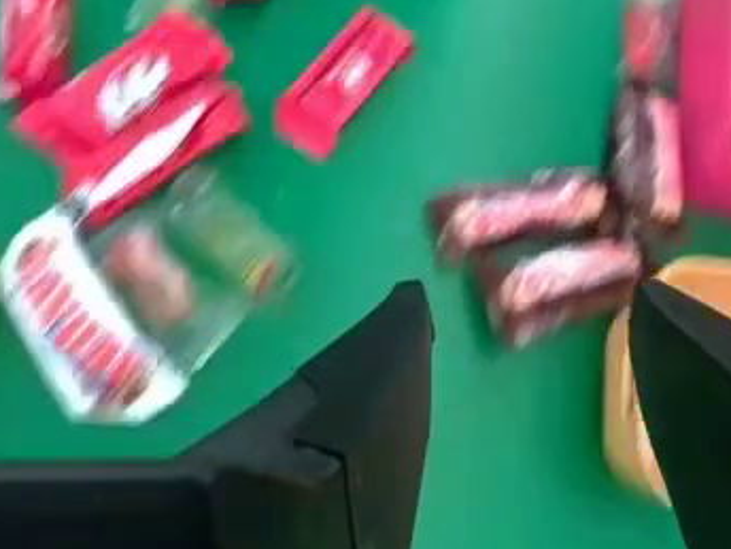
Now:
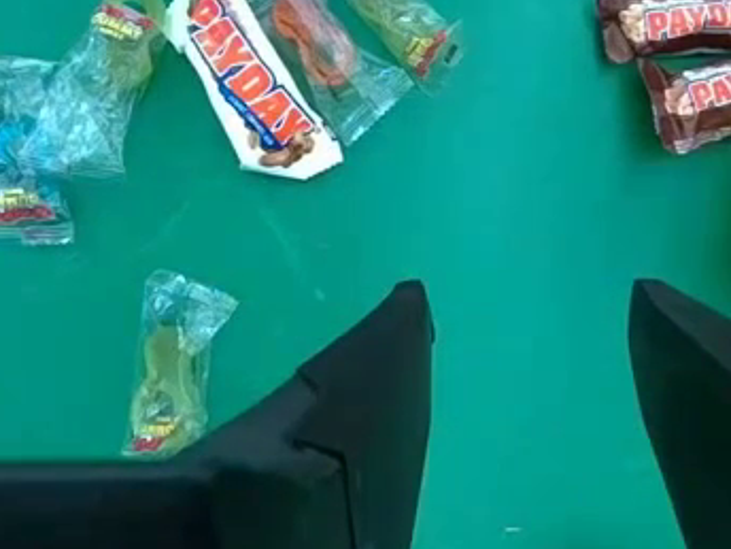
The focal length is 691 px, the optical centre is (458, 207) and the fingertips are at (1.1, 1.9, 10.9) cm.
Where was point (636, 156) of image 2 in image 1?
[484, 352]
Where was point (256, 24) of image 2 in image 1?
[87, 271]
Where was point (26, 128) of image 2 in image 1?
out of view
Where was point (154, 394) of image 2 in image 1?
out of view
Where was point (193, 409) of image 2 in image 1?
out of view
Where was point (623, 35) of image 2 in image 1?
[455, 237]
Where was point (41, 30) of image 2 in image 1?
out of view
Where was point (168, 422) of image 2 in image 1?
out of view
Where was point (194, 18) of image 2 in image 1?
[21, 273]
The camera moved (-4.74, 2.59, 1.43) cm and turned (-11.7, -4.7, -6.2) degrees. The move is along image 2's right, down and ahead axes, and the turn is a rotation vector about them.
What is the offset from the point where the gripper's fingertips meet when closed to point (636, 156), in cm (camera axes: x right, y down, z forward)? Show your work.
Same point in image 1: (484, 352)
Lens distortion: small
Without the rotation = (484, 352) rotated by (11.7, 4.7, 6.2) degrees = (532, 214)
Parallax in x = 532 - 636 = -104 px
Pixels from centre = 532 - 458 = 74 px
Depth = (focal length * move right - pixels from centre * move ahead) / parallax = (691 * (-4.74) - 74 * 1.43) / (-104) = (-3275.34 - 105.82) / (-104) = -3381.16 / (-104) = 32.5 cm
Right of the camera = (x - centre x) * depth / focal length = (636 - 458) * 32.5 / 691 = 8.4 cm
Down from the camera = (y - centre y) * depth / focal length = (156 - 207) * 32.5 / 691 = -2.4 cm
From the fingertips = (right, down, depth) - fingertips = (8.4, -2.4, 32.5) - (1.1, 1.9, 10.9) = (7.3, -4.3, 21.6) cm
Is that point where the fingertips would close? no
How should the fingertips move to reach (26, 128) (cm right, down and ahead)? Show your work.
Same point in image 1: out of view, so can't triangulate
Depth: about 26.6 cm
Right of the camera: about -16.8 cm
Down from the camera: about -3.0 cm
From the fingertips = (right, down, depth) - fingertips = (-16.8, -3.0, 26.6) - (1.1, 1.9, 10.9) = (-17.9, -4.9, 15.7) cm
Is that point where the fingertips would close? no
